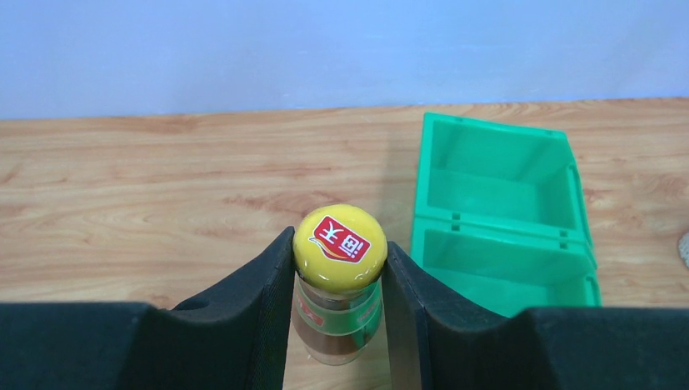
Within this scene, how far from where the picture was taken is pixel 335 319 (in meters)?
0.139

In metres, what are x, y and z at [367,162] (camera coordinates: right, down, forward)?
(0.027, -0.038, 0.424)

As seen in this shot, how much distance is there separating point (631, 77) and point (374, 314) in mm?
514

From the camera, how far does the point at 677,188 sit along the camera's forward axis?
414 millimetres

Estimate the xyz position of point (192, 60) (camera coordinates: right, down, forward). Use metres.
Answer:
(-0.166, -0.146, 0.392)

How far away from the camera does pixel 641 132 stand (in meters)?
0.457

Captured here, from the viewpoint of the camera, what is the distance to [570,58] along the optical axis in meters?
0.426

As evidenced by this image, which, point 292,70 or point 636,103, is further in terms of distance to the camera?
point 636,103

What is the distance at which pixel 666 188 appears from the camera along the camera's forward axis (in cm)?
41.3

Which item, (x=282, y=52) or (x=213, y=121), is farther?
(x=213, y=121)

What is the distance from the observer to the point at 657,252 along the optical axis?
37.1 centimetres

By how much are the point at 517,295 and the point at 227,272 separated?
284 mm

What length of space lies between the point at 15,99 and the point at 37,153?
2.62 inches

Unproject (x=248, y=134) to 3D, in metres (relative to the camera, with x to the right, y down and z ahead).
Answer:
(-0.117, -0.073, 0.441)

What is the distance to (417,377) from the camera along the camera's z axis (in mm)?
66

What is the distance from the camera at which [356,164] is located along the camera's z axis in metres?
0.422

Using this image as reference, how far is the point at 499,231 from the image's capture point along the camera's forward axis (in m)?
0.293

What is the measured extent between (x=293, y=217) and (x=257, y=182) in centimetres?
6.2

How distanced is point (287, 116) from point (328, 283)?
1.217 ft

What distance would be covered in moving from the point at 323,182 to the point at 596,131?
358 mm

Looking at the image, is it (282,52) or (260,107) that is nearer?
(282,52)
